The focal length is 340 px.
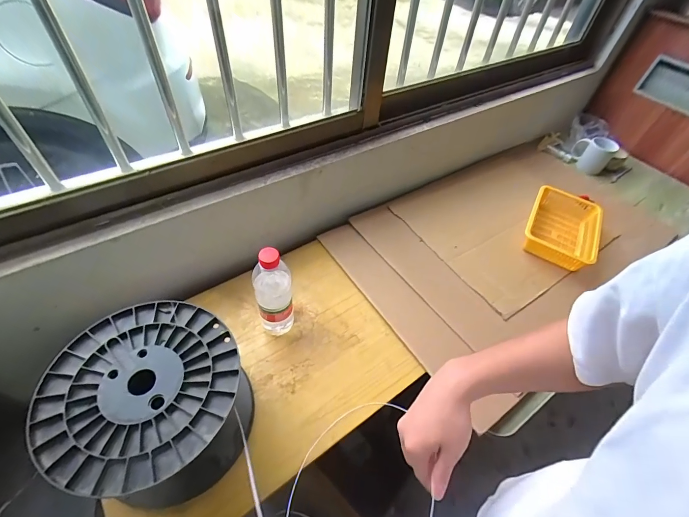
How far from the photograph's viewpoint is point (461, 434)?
14.44 inches

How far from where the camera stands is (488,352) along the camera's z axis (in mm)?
398

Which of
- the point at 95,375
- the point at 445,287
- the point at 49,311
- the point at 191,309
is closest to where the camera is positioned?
the point at 95,375

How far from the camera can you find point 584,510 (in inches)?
10.22

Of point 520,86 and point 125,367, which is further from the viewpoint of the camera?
point 520,86

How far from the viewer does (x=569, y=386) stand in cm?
38.1

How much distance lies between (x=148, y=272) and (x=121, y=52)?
1005mm

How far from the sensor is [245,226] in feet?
2.407

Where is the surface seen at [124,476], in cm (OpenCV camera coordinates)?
(-24.9, 24.7, 38.5)

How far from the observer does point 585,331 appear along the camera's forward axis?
12.45 inches

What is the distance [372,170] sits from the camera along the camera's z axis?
2.820 ft

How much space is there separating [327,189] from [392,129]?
0.219m

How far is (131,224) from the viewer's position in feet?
1.965

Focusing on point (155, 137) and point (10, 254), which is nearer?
point (10, 254)

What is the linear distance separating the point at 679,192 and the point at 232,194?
55.11 inches

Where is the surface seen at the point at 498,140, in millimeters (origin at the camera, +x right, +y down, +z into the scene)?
(496, -379, 1095)

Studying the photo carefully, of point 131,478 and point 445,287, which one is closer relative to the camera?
point 131,478

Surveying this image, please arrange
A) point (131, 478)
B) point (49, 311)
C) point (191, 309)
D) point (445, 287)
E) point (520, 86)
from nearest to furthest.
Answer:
1. point (131, 478)
2. point (191, 309)
3. point (49, 311)
4. point (445, 287)
5. point (520, 86)

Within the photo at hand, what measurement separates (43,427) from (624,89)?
177.2cm

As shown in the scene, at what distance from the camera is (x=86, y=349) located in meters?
0.474

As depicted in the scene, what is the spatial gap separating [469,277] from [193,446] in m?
0.648

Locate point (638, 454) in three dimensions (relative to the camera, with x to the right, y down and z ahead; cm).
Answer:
(18.9, 12.6, 21.8)

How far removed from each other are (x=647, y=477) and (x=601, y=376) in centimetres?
16.0
